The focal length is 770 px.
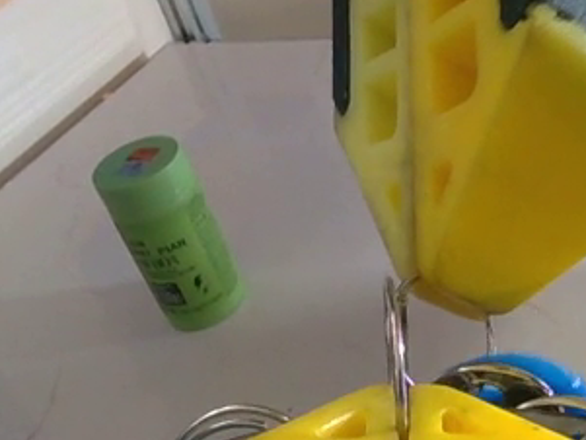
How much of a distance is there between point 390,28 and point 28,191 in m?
0.604

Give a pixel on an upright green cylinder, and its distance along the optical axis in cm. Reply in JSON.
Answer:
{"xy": [170, 232], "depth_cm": 42.5}

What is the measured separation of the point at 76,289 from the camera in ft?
1.765

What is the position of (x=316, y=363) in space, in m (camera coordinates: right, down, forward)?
(0.014, 0.075, 0.418)

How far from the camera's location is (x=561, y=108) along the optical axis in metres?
0.083

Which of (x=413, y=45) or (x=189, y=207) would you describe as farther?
(x=189, y=207)

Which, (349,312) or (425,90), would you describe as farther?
(349,312)

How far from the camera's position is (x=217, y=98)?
70.6 cm

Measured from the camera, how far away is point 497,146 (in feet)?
0.282

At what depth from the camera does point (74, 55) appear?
2.592ft

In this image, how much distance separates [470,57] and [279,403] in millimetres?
332

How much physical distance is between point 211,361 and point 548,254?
0.365 meters

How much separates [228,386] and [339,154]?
210mm

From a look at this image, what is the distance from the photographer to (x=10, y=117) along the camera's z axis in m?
0.736

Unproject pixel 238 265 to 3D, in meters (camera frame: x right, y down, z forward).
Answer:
(-0.033, 0.028, 0.505)

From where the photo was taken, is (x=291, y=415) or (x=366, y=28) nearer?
(x=366, y=28)

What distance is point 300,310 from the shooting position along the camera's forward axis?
17.84 inches

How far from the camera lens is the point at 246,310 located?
46.8 cm
